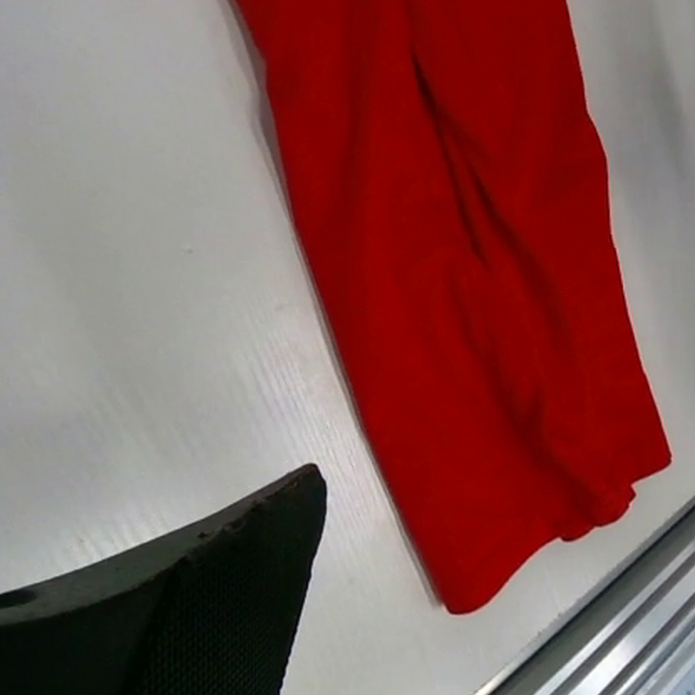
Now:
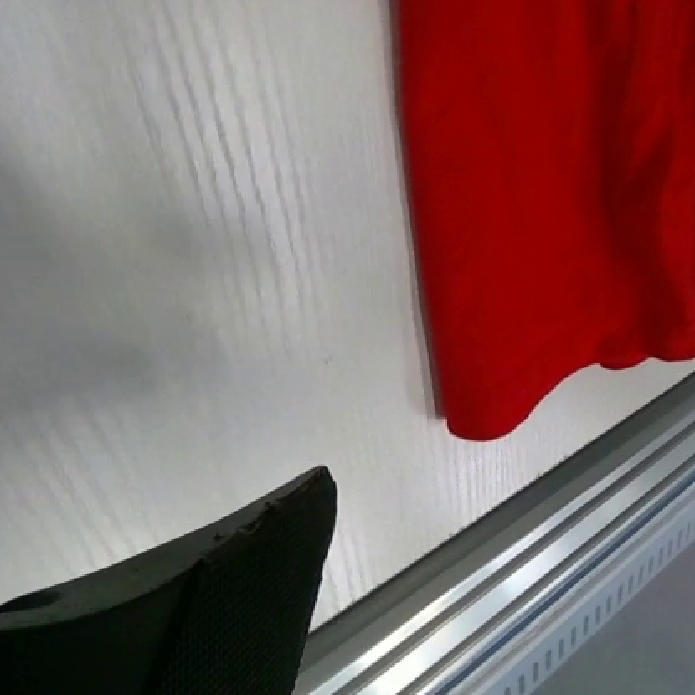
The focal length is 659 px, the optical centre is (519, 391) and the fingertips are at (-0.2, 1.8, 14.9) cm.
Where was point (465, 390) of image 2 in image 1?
[451, 581]
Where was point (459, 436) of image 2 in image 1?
[457, 613]
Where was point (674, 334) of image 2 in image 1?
[595, 505]
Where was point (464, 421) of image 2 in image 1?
[457, 602]
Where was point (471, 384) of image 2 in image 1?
[454, 574]
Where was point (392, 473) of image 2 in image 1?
[417, 650]
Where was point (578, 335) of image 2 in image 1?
[531, 523]
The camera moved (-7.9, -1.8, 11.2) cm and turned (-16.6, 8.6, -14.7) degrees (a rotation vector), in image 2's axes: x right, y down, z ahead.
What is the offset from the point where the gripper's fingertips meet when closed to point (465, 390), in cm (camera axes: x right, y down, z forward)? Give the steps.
In image 1: (451, 581)
Lens distortion: small
Corrected for the turn = (451, 581) rotated by (16.6, -8.6, 14.7) degrees = (331, 354)
Shift in x = 331 - 465 = -134 px
Pixels from centre = 331 - 519 = -188 px
Depth = (focal length × move right - pixels from centre × move ahead) / shift = (659 × (-7.9) - (-188) × 11.2) / (-134) = (-5206.1 - (-2105.6)) / (-134) = -3100.5 / (-134) = 23.1 cm
Right of the camera = (x - centre x) × depth / focal length = (465 - 519) × 23.1 / 659 = -1.9 cm
Down from the camera = (y - centre y) × depth / focal length = (390 - 391) × 23.1 / 659 = 0.0 cm
Offset = (right, down, depth) - fingertips = (-1.9, 0.0, 23.1) - (-0.2, 1.8, 14.9) = (-1.7, -1.8, 8.2) cm
Between the fingers? no
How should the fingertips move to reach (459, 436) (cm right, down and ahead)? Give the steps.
In image 1: (457, 613)
Lens distortion: small
Corrected for the turn = (457, 613) rotated by (16.6, -8.6, 14.7) degrees = (331, 385)
Shift in x = 331 - 459 = -128 px
Pixels from centre = 331 - 519 = -188 px
Depth = (focal length × move right - pixels from centre × move ahead) / shift = (659 × (-7.9) - (-188) × 11.2) / (-128) = (-5206.1 - (-2105.6)) / (-128) = -3100.5 / (-128) = 24.2 cm
Right of the camera = (x - centre x) × depth / focal length = (459 - 519) × 24.2 / 659 = -2.2 cm
Down from the camera = (y - centre y) × depth / focal length = (436 - 391) × 24.2 / 659 = 1.7 cm
Offset = (right, down, depth) - fingertips = (-2.2, 1.7, 24.2) - (-0.2, 1.8, 14.9) = (-2.0, -0.1, 9.3) cm
Between the fingers? no
